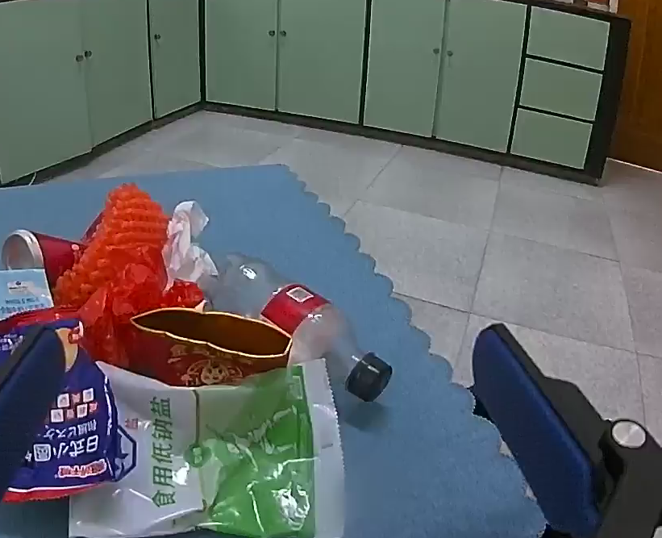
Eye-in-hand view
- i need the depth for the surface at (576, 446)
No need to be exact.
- 8 centimeters
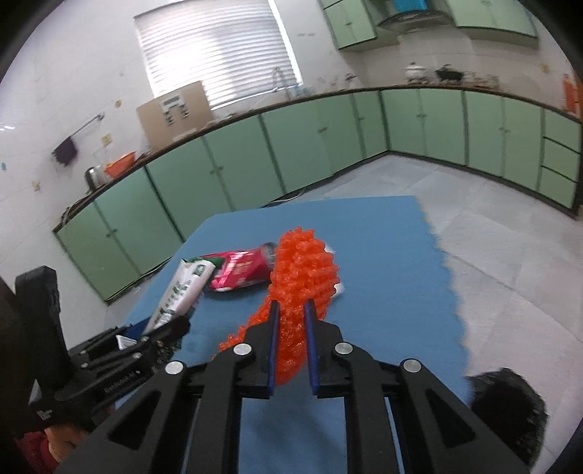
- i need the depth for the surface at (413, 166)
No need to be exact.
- 176 centimeters
